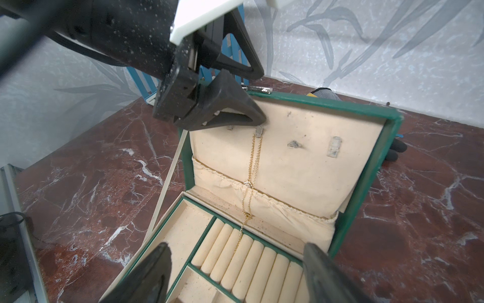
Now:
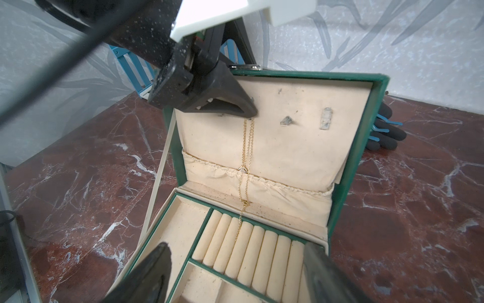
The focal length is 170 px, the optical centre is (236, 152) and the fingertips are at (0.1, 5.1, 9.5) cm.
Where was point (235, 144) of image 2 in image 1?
[242, 158]
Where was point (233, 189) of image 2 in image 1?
[237, 201]
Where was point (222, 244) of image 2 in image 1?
[221, 254]
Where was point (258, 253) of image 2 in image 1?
[255, 268]
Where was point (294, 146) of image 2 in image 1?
[300, 169]
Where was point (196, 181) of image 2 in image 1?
[203, 187]
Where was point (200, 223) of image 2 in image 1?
[202, 229]
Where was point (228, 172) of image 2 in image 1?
[233, 184]
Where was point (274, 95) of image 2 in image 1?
[283, 117]
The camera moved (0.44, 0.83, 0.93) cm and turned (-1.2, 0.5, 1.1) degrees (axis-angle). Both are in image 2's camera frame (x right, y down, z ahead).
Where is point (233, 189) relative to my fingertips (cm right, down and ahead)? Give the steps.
In image 1: (237, 201)
Lens distortion: small
Corrected for the turn = (237, 201) rotated by (1.2, -0.5, -1.1) degrees = (236, 197)
Disparity in y = 197 - 189 = 8 px, too small to triangulate
Depth ≈ 25.1 cm
Right of the camera ≈ -0.5 cm
Down from the camera ≈ 5.1 cm
Offset = (right, down, depth) - fingertips = (-0.5, 5.1, 25.1) - (0.1, 5.1, 9.5) = (-0.6, 0.0, 15.6) cm
Between the fingers? no
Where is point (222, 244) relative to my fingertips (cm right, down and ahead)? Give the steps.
In image 1: (221, 254)
Lens distortion: small
Corrected for the turn = (221, 254) rotated by (1.2, -0.5, -1.1) degrees = (222, 250)
Disparity in y = 250 - 244 = 6 px, too small to triangulate
Depth ≈ 22.0 cm
Right of the camera ≈ -1.8 cm
Down from the camera ≈ 11.0 cm
Offset = (right, down, depth) - fingertips = (-1.8, 11.0, 22.0) - (0.1, 5.1, 9.5) = (-1.9, 5.9, 12.5) cm
Between the fingers? no
